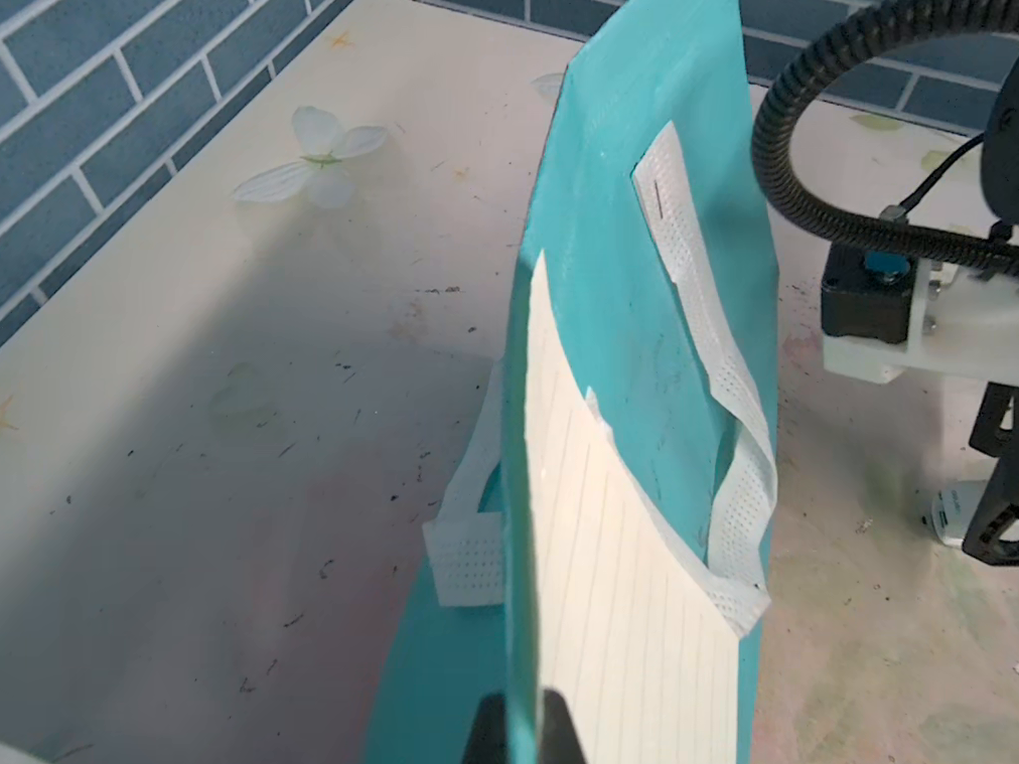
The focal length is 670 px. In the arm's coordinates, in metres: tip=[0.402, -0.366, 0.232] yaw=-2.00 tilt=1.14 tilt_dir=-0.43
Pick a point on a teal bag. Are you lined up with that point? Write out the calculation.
Teal bag: pixel (660, 69)
Where the gripper would land if lowered vertically: (521, 702)
Gap right in the image ≈ 0.037 m
Gap up in the image ≈ 0.138 m
Image right, in the arm's axes = (cos(yaw), sin(yaw)) = (cos(-2.00), sin(-2.00)) = (-0.416, -0.909)
Image up, in the arm's axes = (-sin(yaw), cos(yaw)) = (0.909, -0.416)
Move = gap right * image right + gap up * image up = 0.037 * (-0.416, -0.909) + 0.138 * (0.909, -0.416) = (0.110, -0.091) m
Goal = tip + move = (0.402, -0.366) + (0.110, -0.091) = (0.512, -0.457) m
Length of the move = sqrt(0.110^2 + (-0.091)^2) = 0.143 m
Lined up (within 0.02 m)? 0.143 >= 0.02, so no
